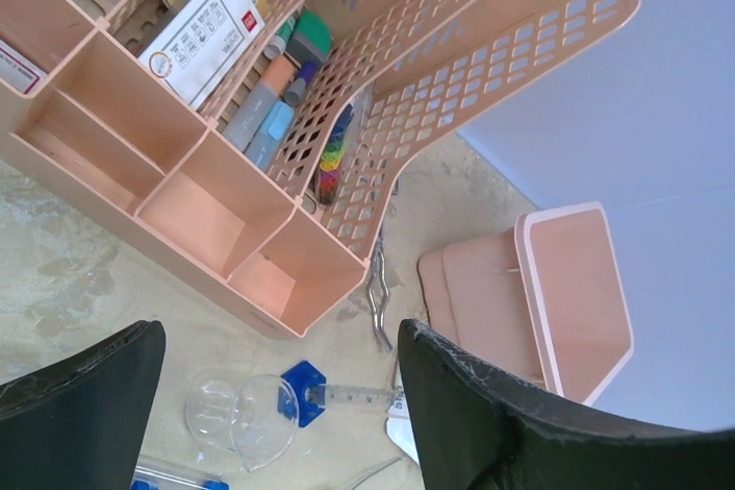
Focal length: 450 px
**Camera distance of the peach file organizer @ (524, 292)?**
44.2cm

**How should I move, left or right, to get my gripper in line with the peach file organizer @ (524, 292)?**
right

